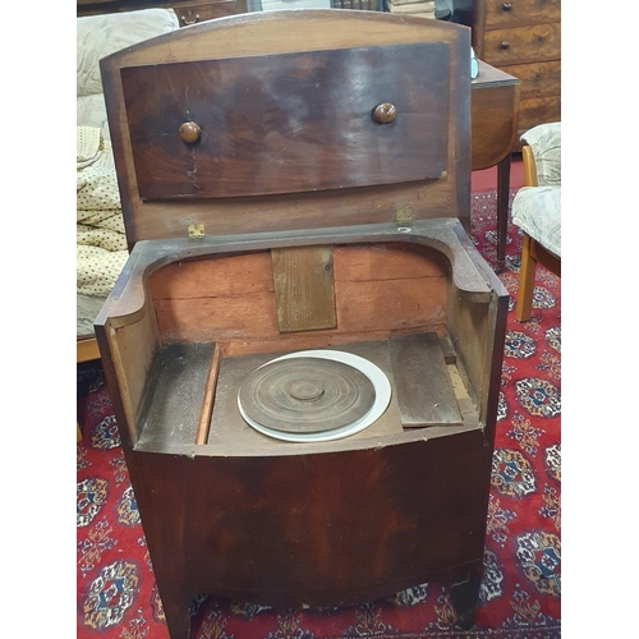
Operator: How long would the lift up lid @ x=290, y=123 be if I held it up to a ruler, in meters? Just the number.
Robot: 0.62
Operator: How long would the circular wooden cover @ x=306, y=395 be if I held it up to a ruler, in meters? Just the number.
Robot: 0.24
